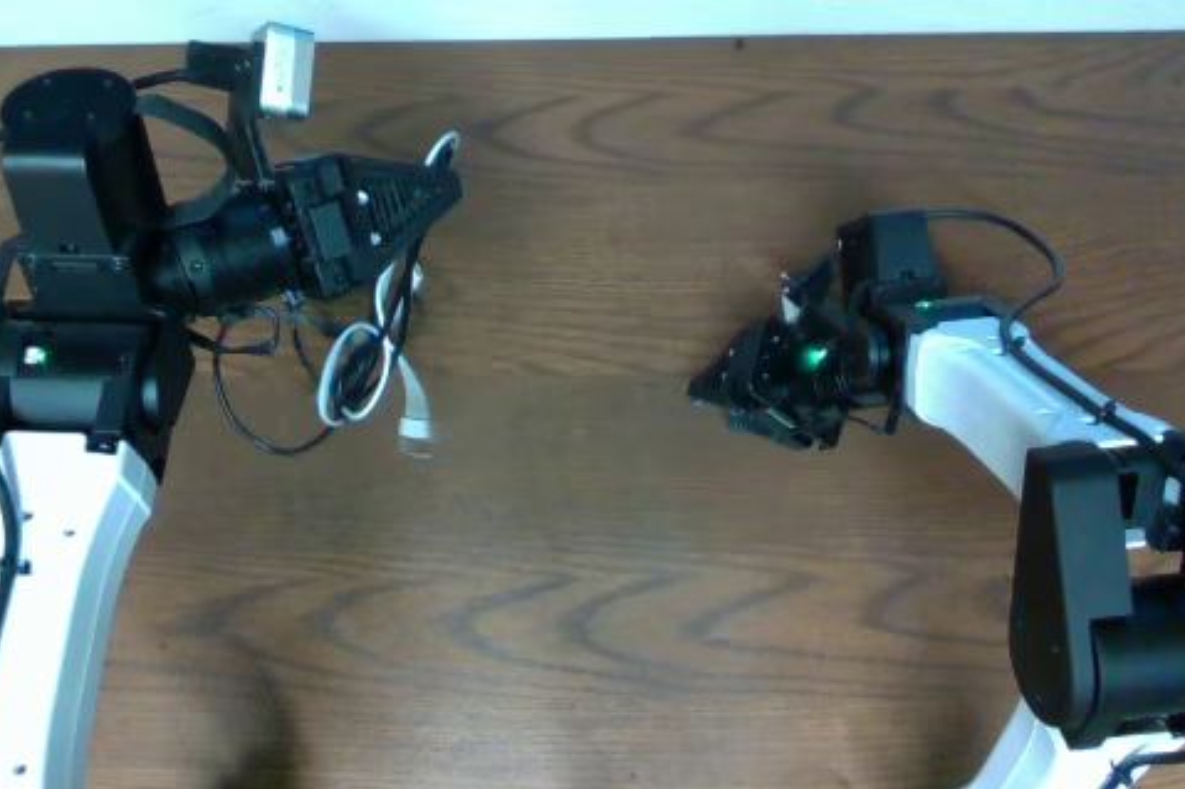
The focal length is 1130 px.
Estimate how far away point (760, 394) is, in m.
0.824
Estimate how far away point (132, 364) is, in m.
0.477
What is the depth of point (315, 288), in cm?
55.6
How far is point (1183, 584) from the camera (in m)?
0.498
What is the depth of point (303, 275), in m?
0.568
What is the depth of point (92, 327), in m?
0.494
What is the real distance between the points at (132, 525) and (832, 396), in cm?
51.1
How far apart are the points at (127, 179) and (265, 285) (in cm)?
9.2
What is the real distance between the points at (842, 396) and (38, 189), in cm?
55.1
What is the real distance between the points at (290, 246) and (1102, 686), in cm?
41.8
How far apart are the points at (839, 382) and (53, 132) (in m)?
0.541
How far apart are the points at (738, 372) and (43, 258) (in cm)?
52.1
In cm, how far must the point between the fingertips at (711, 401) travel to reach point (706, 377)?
3.3
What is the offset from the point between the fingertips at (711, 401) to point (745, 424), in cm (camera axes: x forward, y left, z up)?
-1.5, -2.5, -1.9
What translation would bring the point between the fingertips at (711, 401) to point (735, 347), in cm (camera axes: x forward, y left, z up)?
-5.5, -0.9, 4.0
